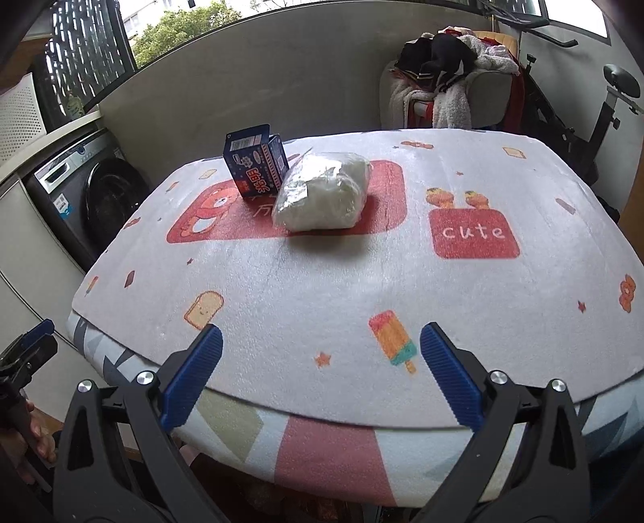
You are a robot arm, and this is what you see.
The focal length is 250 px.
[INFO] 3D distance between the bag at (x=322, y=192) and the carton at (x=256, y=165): 15.2 centimetres
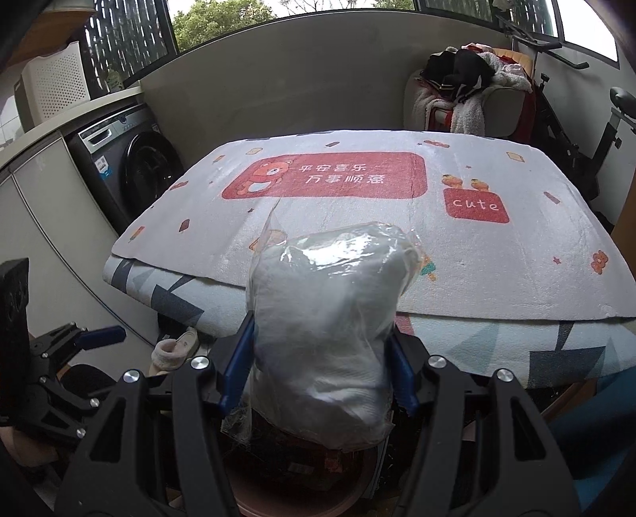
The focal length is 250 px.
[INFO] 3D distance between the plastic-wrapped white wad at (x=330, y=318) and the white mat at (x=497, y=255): 23.6 centimetres
